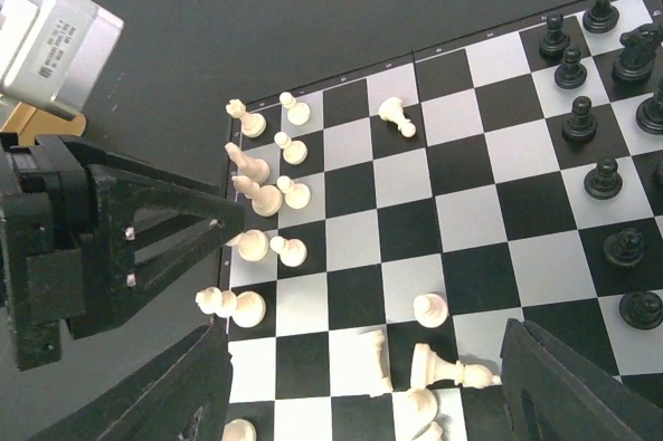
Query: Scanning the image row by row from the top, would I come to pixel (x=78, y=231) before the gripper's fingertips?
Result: Yes
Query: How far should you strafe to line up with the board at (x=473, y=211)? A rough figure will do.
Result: Right by 2 inches
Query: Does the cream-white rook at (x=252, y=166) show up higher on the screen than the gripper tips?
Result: Yes
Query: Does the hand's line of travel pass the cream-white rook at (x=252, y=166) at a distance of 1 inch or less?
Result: No
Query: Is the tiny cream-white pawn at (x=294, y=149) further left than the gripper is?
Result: Yes
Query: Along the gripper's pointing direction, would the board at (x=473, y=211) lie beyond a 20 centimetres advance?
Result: No
